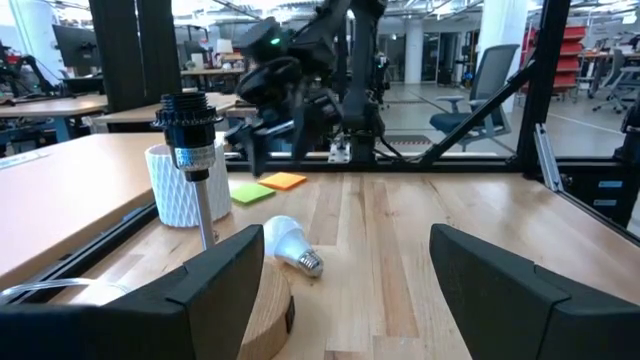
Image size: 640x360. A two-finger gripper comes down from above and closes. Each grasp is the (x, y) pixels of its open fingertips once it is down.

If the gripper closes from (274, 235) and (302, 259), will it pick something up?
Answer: No

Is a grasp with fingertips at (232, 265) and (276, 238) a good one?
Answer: No

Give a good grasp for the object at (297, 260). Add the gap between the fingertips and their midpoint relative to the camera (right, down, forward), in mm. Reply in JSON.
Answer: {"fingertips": [[277, 262], [310, 239]], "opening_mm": 65, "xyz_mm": [-34, 86, 415]}

